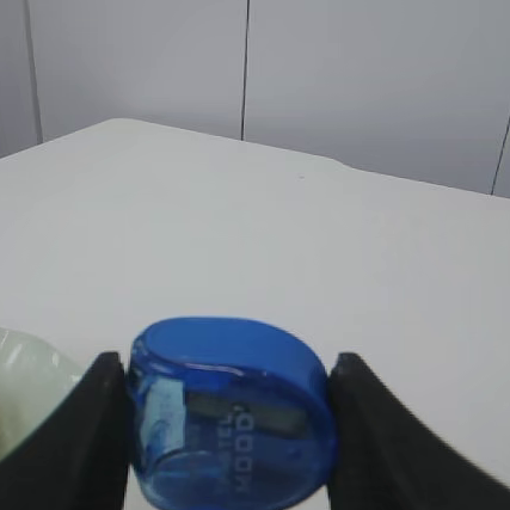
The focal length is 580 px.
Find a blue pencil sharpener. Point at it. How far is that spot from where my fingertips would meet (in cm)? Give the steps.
Where the fingertips would meet: at (224, 367), depth ≈ 12.1 cm
Blue pencil sharpener: at (234, 435), depth ≈ 10.5 cm
Forward = object depth - fingertip depth = 10.5 - 12.1 = -1.6 cm
Right of the fingertips ≈ 0.2 cm
Down from the fingertips ≈ 0.9 cm
Distance = √(forward² + right² + down²) = √((-1.6)² + 0.2² + 0.9²) = 1.8 cm
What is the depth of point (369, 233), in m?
0.661
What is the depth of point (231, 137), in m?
1.018
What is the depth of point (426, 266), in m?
0.594
